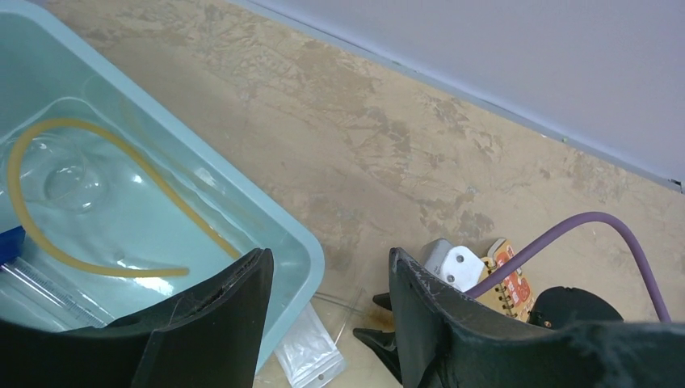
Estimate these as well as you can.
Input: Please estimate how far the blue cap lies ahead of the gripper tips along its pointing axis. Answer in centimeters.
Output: About 9.1cm along the axis.
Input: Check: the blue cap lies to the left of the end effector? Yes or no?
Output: Yes
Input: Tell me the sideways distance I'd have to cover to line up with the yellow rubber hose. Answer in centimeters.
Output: 21.2cm to the left, approximately.
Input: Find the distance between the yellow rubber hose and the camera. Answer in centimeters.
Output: 33.5cm, roughly.
